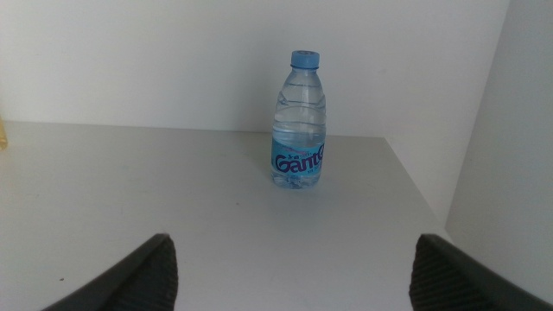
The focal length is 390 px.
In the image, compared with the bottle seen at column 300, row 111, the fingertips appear lower.
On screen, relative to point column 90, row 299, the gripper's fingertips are higher.
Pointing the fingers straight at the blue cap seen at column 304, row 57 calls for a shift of 2.5 cm right and 1.9 cm up.
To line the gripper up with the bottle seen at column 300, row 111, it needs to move 2.1 cm right.
